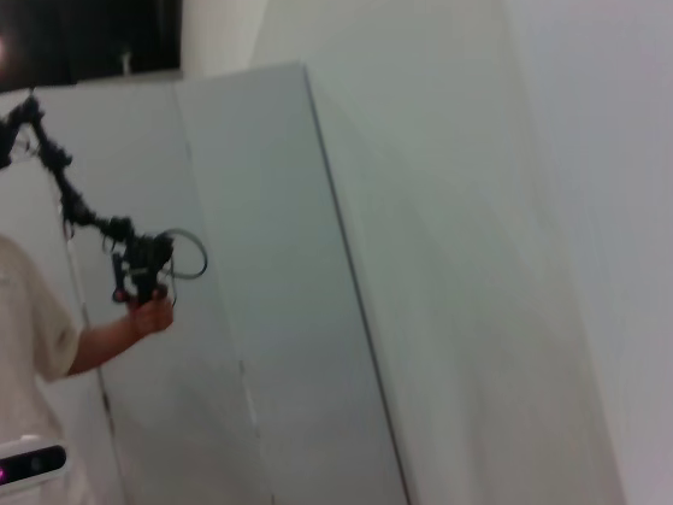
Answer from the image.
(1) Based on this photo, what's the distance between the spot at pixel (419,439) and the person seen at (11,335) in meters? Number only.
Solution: 0.85
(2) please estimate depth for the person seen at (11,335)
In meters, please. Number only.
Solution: 1.20
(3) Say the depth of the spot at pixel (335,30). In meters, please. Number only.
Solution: 1.47
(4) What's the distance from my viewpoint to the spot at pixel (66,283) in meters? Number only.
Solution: 1.66
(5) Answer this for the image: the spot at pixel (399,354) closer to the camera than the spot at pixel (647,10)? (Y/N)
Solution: N.
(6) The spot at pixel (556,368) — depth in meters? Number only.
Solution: 1.04
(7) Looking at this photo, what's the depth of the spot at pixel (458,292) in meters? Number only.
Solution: 1.26
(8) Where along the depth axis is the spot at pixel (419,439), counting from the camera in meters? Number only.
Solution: 1.58
